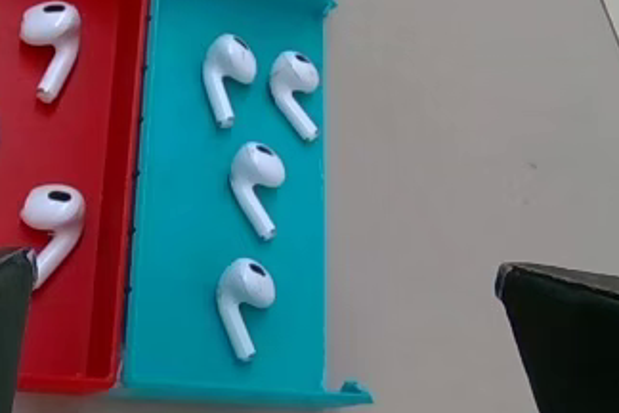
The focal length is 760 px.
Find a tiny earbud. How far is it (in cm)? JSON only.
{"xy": [50, 23], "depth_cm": 21.8}
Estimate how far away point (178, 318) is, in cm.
21.7
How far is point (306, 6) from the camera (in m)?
0.266
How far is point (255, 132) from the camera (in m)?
0.245
